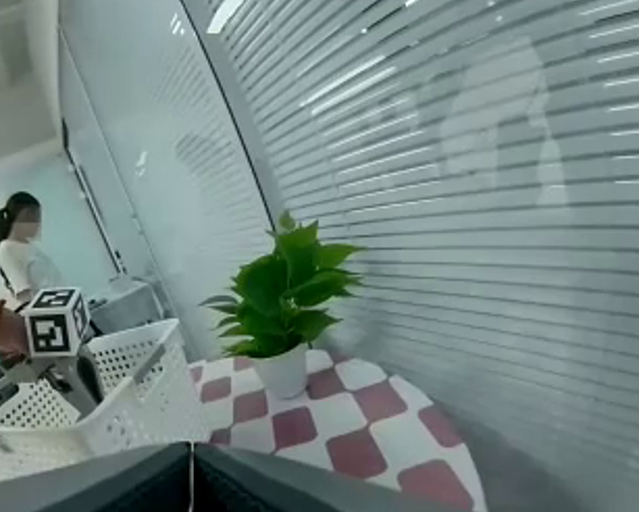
**Question:** Report the depth difference of pixel (42, 90) with respect to the green plant seen at (284, 300). Round it.
**Answer:** 70 in

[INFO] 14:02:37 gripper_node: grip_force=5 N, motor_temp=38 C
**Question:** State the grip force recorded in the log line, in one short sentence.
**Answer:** The recorded grip force is 5 N.

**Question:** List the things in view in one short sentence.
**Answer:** I can see a potted plant, a checkered round table, a white plastic basket, a cube with black-and-white markers, a person, and a glass wall with blinds.

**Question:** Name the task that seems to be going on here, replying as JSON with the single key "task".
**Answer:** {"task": "handling items at a table using a gripper"}

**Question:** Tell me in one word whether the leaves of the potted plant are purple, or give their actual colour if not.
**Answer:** Green

